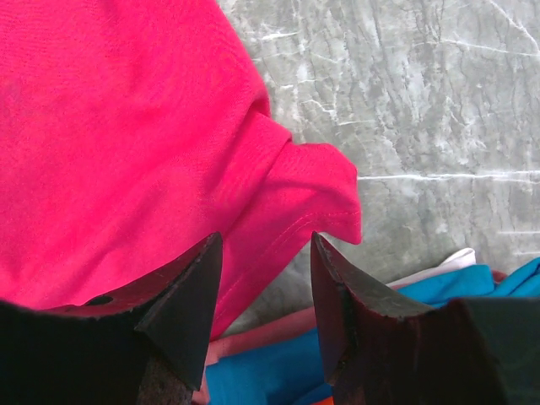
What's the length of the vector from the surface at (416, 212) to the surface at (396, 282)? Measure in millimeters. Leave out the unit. 48
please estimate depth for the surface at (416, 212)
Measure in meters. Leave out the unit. 0.211
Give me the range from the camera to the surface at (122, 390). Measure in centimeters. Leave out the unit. 6.2
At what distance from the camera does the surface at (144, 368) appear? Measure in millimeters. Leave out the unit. 65
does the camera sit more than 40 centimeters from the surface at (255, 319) No
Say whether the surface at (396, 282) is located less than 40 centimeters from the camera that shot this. Yes
